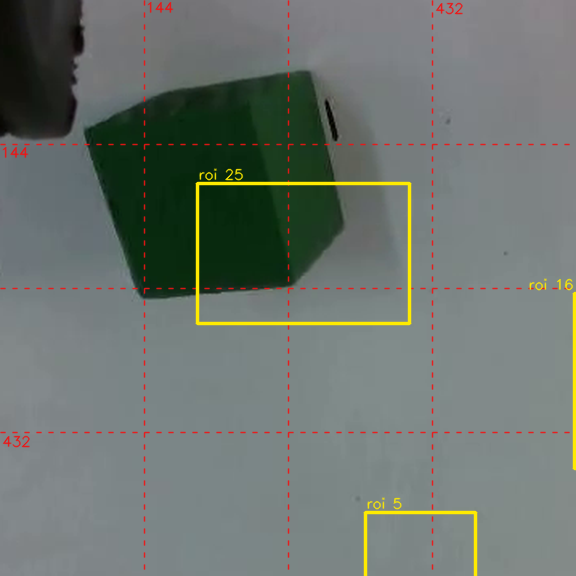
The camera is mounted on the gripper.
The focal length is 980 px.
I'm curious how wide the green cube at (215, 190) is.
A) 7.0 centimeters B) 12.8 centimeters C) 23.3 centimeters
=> A
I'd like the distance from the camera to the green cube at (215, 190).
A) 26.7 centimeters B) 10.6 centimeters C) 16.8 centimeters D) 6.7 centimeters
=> A
